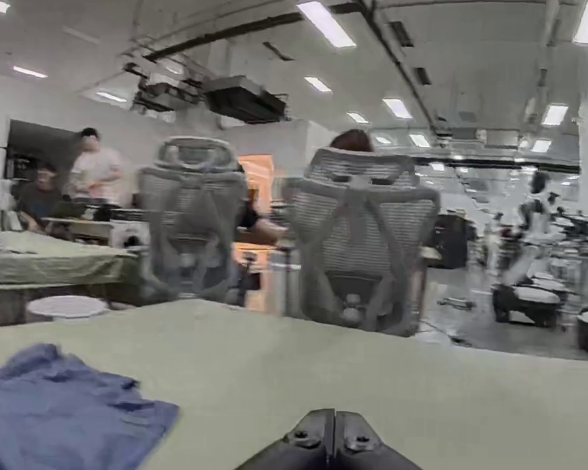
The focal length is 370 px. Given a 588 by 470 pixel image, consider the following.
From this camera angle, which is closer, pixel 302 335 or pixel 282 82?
pixel 302 335

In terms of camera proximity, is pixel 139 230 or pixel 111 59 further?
pixel 111 59

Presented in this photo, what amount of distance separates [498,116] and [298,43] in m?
4.648

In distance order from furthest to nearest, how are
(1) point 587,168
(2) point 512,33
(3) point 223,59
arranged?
(3) point 223,59 > (2) point 512,33 > (1) point 587,168

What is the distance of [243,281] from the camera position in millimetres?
1842

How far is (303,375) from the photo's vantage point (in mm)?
731

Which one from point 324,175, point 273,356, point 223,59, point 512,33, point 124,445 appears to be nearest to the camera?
point 124,445

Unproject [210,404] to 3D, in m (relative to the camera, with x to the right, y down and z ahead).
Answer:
(-0.144, 0.277, 0.569)

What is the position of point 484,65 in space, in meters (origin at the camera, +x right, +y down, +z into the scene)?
(3.709, -3.451, 6.320)

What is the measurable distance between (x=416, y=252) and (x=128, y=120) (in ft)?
24.352

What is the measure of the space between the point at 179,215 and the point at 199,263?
0.234m

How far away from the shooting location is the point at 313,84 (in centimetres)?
777.0

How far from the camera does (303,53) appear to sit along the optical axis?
23.715ft

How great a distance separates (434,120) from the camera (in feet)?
26.017

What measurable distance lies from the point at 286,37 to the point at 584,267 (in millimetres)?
6559

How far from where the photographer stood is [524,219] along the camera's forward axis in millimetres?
3164

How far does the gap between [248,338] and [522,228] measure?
332.7cm

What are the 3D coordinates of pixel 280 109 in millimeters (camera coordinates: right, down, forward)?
(-305, -2566, 7380)

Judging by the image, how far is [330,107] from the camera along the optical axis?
787.8 centimetres

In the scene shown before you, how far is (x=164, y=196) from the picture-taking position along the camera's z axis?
1.604 metres

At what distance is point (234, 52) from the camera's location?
24.587 ft

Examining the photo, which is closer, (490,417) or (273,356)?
(490,417)

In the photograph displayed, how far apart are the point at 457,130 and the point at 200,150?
7.813 m
